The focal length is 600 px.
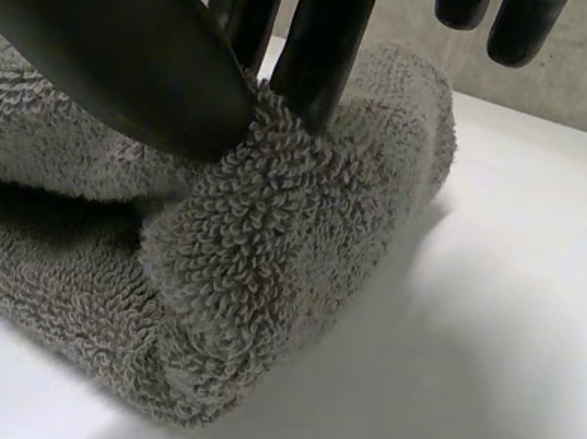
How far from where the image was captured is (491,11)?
662mm

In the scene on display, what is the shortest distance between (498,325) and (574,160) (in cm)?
32.4

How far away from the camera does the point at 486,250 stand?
33.8cm

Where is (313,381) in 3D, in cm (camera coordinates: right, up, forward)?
(0.7, -5.9, 21.8)

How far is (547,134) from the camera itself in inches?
23.47

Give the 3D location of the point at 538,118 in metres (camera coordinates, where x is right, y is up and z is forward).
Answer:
(0.270, 0.113, 0.656)

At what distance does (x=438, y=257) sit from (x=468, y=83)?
437 millimetres

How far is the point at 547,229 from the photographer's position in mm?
384

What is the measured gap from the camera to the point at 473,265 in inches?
12.52

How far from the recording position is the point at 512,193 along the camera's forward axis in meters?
0.432

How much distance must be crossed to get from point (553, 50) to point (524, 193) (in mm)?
278

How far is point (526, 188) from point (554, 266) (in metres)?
0.121

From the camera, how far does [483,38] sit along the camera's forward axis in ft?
2.205

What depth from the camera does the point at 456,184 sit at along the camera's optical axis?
1.394ft

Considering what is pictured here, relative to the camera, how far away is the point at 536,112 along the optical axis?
0.661 metres

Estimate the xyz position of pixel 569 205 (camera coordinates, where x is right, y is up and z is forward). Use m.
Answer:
(0.200, 0.011, 0.433)
